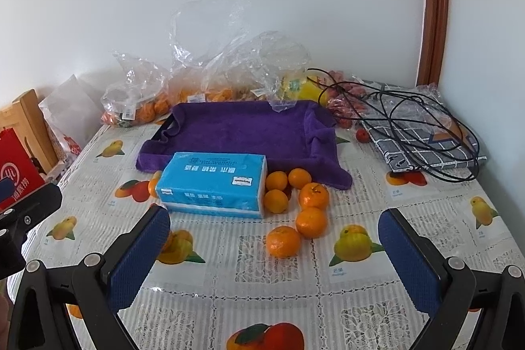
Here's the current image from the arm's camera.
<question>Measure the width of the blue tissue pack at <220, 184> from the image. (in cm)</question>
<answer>9.2 centimeters</answer>
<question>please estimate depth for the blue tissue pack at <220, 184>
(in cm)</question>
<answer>32.1 centimeters</answer>
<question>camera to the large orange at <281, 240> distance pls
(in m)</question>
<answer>0.279 meters</answer>
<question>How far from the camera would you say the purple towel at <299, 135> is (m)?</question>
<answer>0.496 meters</answer>
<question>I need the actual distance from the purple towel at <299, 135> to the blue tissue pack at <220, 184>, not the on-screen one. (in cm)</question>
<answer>22.5 centimeters</answer>
